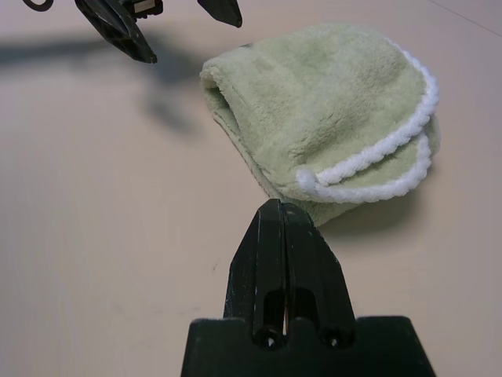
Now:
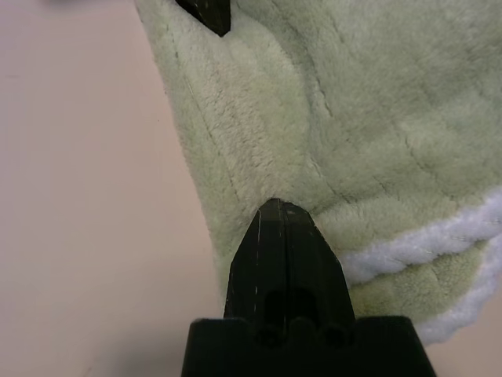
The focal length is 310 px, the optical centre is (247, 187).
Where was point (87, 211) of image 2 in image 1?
[198, 191]
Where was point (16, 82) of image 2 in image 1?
[150, 143]
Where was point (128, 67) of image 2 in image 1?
[203, 128]
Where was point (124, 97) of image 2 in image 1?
[204, 141]
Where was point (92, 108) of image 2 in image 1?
[190, 148]
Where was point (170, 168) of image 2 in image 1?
[236, 167]
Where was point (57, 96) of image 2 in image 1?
[171, 146]
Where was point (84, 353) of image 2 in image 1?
[212, 252]
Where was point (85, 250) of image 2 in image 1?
[202, 208]
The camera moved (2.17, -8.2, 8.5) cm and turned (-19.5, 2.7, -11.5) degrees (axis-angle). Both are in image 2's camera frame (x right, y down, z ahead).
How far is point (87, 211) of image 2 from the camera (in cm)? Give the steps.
In image 1: (198, 191)
Lens distortion: small
With the camera's turn undone = (198, 191) rotated by (19.5, -2.7, 11.5) degrees = (191, 69)
Shift in y = 69 − 211 = -142 px
Pixels from centre = 69 − 187 = -118 px
Depth = (focal length × move down − pixels from centre × move ahead) ÷ shift = (310 × (-8.2) − (-118) × 8.5) ÷ (-142) = (-2542 − (-1003)) ÷ (-142) = -1539 ÷ (-142) = 10.8 cm
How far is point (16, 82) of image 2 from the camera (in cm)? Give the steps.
In image 1: (150, 143)
Lens distortion: small
With the camera's turn undone = (150, 143) rotated by (19.5, -2.7, 11.5) degrees = (144, 0)
Shift in x = 144 − 16 = 128 px
Pixels from centre = 144 − 247 = -103 px
Depth = (focal length × move right − pixels from centre × move ahead) ÷ shift = (310 × 2.17 − (-103) × 8.5) ÷ 128 = (672.7 − (-875.5)) ÷ 128 = 1548.2 ÷ 128 = 12.1 cm
